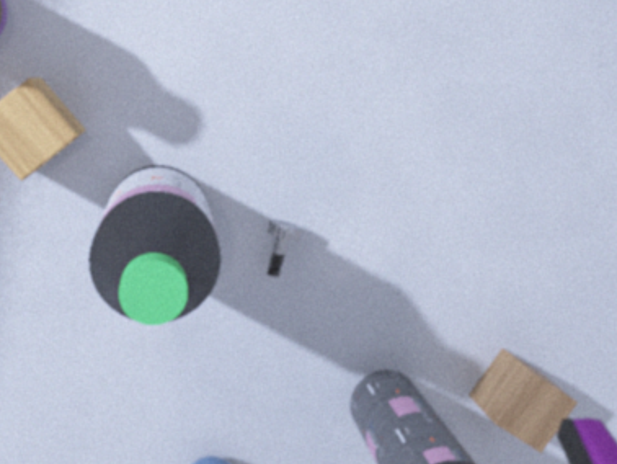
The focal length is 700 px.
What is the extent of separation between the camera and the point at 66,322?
48.7 centimetres

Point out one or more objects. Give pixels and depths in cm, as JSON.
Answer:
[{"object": "bottle", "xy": [155, 242], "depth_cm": 33.2}, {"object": "can", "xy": [420, 459], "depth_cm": 42.6}, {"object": "cube", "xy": [28, 126], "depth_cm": 41.1}, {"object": "bolt", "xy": [281, 244], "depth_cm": 48.7}]

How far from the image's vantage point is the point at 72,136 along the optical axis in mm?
417

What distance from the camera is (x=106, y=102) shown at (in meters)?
0.459

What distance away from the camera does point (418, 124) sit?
50.5 cm

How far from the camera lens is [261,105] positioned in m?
0.480

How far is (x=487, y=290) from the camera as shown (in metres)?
0.544

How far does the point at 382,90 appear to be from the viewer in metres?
0.494
